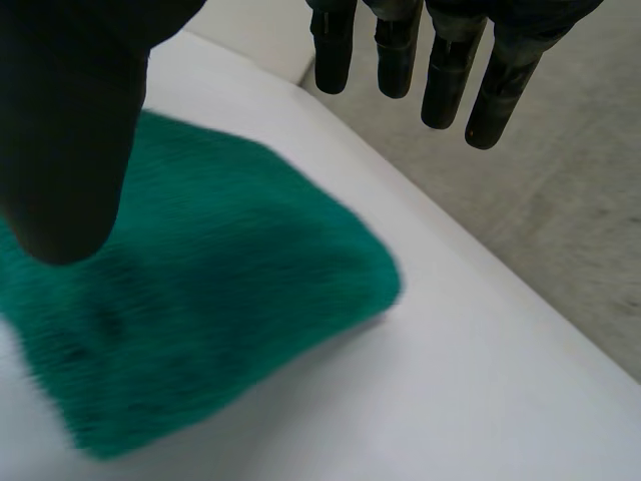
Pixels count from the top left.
Question: Range to the point at (396, 352)? A rough figure will do.
Answer: 27 centimeters

Question: hey which is further back, the point at (379, 441) or the point at (621, 252)
Answer: the point at (621, 252)

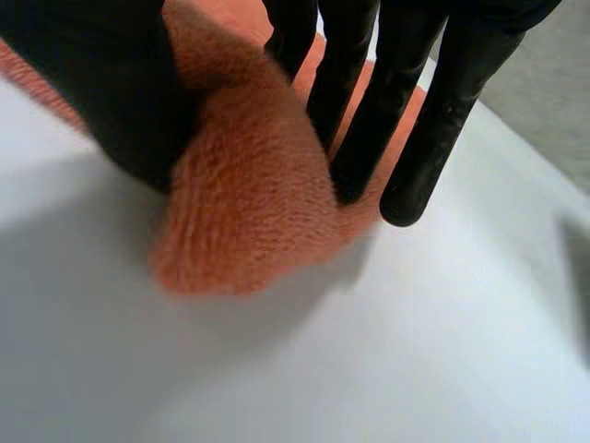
Question: Range to the point at (575, 47)? A rough figure will do.
Answer: 48 centimeters

Question: hey which is further back, the point at (570, 327) or the point at (289, 362)
Answer: the point at (570, 327)

